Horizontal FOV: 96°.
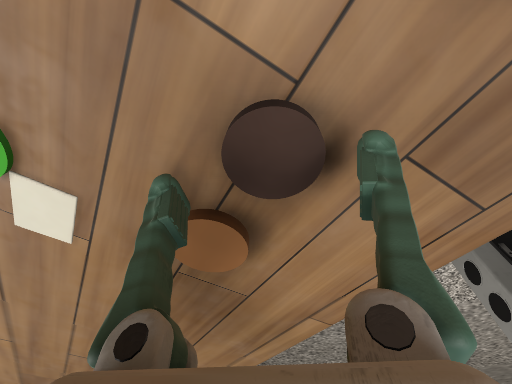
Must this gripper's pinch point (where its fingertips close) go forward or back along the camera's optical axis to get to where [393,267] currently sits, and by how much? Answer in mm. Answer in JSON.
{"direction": "back", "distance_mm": 73}

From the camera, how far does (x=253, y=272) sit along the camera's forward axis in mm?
246

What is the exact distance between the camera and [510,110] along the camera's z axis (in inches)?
5.35

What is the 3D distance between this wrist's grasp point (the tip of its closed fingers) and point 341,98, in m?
0.06

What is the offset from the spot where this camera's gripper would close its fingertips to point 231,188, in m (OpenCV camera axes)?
(-0.024, 0.008, 0.045)

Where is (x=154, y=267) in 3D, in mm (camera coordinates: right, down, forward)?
(-39, 29, 87)

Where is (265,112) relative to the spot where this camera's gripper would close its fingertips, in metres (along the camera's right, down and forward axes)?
(0.000, -0.034, -0.006)

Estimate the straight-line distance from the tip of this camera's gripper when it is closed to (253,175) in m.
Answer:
0.02

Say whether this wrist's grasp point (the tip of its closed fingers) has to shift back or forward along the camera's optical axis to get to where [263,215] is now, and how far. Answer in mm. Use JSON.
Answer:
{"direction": "forward", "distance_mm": 61}

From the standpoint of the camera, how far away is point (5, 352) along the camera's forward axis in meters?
0.45

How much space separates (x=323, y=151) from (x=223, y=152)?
0.06 metres

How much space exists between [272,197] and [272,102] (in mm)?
65

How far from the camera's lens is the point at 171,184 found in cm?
13.1

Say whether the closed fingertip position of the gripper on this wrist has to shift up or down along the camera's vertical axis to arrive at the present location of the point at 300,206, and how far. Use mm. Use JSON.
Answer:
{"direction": "down", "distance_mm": 22}

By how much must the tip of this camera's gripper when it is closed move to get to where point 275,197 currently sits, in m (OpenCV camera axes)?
(0.009, 0.014, 0.031)

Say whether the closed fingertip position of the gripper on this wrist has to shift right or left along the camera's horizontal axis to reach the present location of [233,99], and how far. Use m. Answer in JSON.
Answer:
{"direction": "left", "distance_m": 0.019}

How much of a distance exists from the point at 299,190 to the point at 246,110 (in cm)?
6.4

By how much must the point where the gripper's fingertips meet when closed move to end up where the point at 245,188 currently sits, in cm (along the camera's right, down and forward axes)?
(-1.2, 0.8, 2.7)

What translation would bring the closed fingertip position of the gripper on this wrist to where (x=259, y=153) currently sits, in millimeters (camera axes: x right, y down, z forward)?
(-3, -14, 10)

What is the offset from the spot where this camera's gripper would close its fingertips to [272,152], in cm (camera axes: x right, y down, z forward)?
(0.5, -1.4, 0.9)
